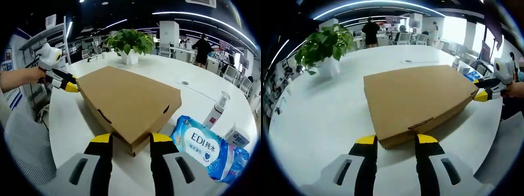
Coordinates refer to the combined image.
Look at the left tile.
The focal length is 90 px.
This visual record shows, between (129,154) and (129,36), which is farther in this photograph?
(129,36)

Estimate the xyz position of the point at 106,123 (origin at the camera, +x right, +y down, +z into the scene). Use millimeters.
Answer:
(-37, 41, 123)

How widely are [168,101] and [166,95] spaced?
1.6 centimetres

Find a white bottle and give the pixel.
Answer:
(216, 108)

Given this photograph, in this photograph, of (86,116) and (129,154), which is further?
(86,116)

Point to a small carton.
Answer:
(239,138)

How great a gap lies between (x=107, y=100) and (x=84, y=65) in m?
0.97

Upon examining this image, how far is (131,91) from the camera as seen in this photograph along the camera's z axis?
0.17m

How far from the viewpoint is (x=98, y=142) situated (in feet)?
0.27

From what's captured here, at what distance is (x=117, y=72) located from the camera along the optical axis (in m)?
0.26

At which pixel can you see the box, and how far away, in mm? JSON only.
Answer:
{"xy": [130, 101], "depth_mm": 142}

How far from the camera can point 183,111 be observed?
231mm

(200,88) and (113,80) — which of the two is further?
(200,88)

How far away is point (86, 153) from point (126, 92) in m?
0.13

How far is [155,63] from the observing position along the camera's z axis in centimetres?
66.2

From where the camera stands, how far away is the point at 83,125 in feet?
0.70

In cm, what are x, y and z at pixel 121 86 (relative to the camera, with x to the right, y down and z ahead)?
(-2.1, -2.1, 18.6)

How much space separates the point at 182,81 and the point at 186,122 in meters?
0.31

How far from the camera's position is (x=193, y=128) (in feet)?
0.47

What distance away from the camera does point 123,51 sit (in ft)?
1.93

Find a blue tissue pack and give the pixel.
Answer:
[206, 149]
